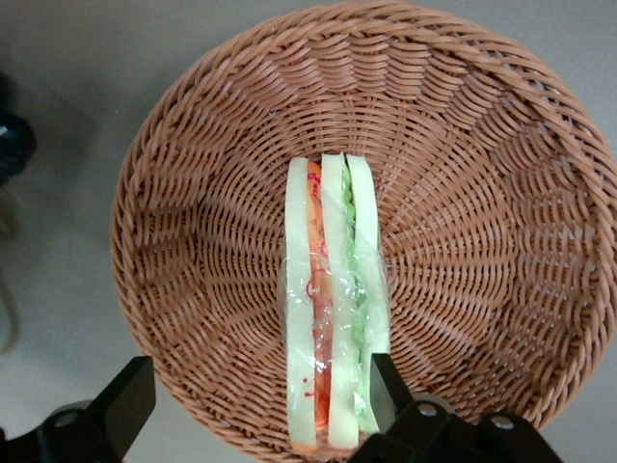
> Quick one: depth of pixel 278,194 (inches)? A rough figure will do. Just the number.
10
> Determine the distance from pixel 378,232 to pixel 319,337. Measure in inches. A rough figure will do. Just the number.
3
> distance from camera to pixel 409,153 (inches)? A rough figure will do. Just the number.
9
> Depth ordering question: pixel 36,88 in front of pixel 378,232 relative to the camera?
No.
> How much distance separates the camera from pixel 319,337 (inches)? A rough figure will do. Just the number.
7
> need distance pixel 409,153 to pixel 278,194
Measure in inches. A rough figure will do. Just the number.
3
